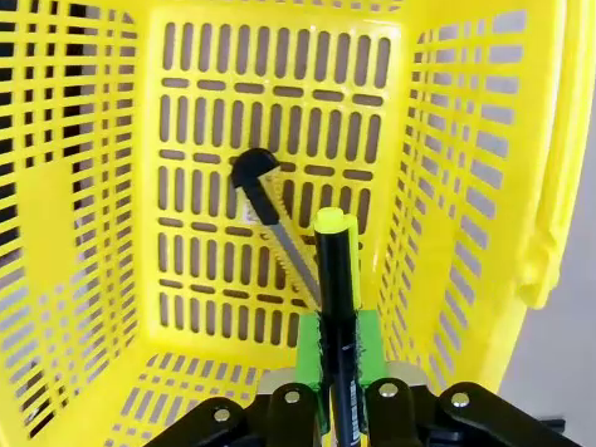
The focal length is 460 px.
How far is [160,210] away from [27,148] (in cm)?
14.1

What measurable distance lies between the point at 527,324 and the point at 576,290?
5.3 cm

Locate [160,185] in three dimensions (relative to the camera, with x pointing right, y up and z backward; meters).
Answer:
(-0.106, 0.029, -0.340)

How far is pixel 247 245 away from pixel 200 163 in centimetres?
7.2

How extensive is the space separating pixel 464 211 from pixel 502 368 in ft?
0.229

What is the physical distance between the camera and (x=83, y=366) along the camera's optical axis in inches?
11.54

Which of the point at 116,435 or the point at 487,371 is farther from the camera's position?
the point at 116,435

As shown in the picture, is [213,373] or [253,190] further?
[213,373]

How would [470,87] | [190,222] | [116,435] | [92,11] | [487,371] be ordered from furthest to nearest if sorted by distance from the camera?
[190,222] → [116,435] → [92,11] → [470,87] → [487,371]

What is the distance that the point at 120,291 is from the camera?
33.2 centimetres

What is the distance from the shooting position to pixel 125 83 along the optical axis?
11.53 inches

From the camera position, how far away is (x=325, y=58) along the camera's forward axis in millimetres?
300

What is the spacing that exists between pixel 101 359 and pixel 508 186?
30.4cm

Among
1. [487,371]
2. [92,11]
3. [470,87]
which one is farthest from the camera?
[92,11]

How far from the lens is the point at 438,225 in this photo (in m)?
0.223

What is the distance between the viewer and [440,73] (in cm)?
22.6

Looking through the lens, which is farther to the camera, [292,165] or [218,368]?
[218,368]

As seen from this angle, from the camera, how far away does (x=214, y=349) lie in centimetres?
37.8

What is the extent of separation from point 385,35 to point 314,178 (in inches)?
4.43

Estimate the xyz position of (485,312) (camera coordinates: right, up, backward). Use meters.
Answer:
(0.071, -0.034, -0.160)

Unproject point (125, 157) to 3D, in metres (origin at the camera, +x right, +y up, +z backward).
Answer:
(-0.125, 0.047, -0.310)

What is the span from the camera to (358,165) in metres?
0.320

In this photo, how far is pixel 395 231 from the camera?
0.998ft
